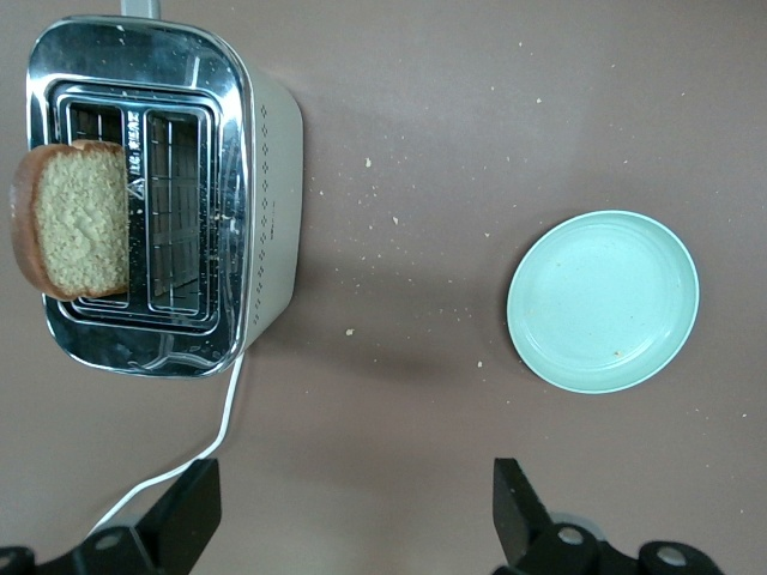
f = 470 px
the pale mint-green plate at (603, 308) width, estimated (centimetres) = 20.0
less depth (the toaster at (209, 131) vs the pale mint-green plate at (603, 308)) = toaster
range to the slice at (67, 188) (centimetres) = 29.0
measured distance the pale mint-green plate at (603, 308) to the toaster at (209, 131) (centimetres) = 42.4
